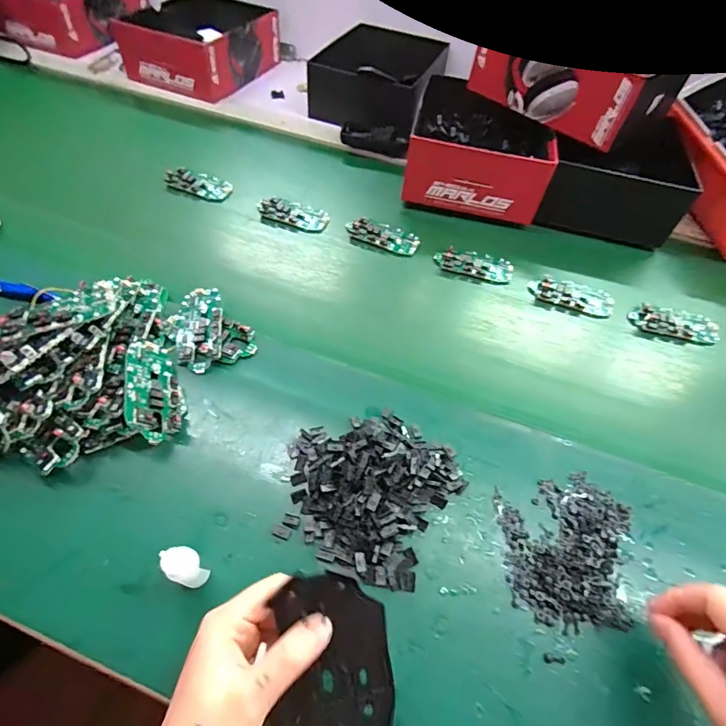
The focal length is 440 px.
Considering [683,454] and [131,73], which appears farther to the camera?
[131,73]

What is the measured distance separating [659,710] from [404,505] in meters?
0.218

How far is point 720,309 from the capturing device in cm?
76.3

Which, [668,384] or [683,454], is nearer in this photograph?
[683,454]

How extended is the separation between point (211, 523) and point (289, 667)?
0.145 m

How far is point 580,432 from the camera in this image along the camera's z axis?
1.418 feet

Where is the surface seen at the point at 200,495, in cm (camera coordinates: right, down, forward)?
(-13.6, 11.2, 36.7)

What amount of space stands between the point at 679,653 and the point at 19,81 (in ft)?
3.833

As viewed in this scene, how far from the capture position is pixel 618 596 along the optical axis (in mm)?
340

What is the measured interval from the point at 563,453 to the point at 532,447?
0.029 m

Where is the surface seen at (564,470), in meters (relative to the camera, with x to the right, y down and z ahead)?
(0.185, 0.099, 0.400)

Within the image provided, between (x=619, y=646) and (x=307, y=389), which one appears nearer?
(x=619, y=646)

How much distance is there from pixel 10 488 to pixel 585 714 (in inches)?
18.38

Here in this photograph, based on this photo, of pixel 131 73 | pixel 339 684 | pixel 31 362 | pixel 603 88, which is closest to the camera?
pixel 339 684

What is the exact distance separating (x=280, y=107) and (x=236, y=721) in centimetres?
86.2

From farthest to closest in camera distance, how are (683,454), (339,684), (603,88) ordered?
(603,88) → (683,454) → (339,684)

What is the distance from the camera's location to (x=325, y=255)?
1.856ft

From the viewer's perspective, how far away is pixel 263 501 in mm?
368

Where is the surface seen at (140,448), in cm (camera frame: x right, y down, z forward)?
(-19.9, 7.7, 39.1)

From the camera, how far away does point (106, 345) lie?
41.3cm

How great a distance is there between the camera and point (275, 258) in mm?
545

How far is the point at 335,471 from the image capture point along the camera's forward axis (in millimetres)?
368

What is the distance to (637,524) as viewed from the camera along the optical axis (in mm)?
375
